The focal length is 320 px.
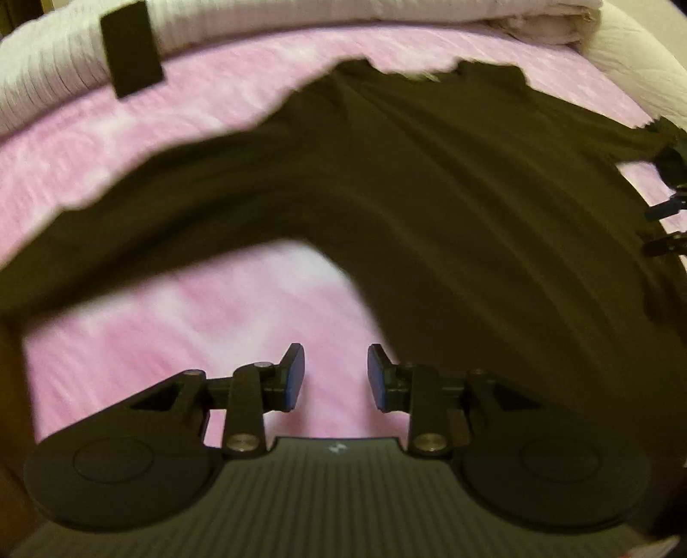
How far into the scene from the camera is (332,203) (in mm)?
230

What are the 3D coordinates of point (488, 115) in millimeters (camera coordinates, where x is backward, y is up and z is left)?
(-315, 192, -179)

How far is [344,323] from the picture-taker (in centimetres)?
20.1

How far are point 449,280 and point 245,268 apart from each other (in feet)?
0.452

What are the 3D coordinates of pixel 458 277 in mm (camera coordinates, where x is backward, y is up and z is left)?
(-202, 0, -80)

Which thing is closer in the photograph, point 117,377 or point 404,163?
point 117,377

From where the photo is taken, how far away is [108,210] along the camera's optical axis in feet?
0.695

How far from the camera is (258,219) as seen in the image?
0.220m

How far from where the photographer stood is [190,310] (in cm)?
19.7

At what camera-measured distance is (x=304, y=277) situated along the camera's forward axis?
215 mm

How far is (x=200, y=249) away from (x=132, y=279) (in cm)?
5.8

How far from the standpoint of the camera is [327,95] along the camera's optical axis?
0.966 feet

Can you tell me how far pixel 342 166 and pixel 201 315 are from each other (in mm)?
156

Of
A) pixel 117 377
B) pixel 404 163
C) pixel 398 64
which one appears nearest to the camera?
pixel 117 377

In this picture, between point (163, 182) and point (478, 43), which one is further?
point (478, 43)

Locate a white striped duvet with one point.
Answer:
(64, 56)

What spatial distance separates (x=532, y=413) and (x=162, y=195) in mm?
258

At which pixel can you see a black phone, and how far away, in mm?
(130,53), 303 mm

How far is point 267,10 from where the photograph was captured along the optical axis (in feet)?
1.178
